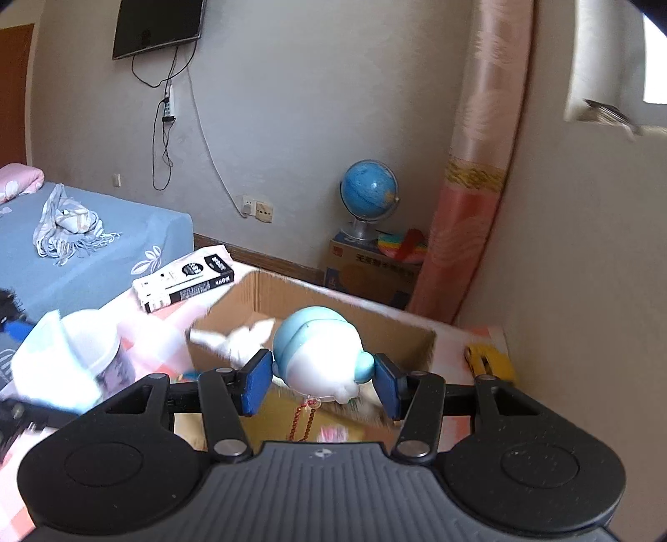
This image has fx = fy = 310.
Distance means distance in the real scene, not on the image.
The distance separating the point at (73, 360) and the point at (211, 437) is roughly 15.8 cm.
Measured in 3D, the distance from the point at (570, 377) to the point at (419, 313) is 65.8 cm.
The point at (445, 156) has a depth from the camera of 101.6 cm.
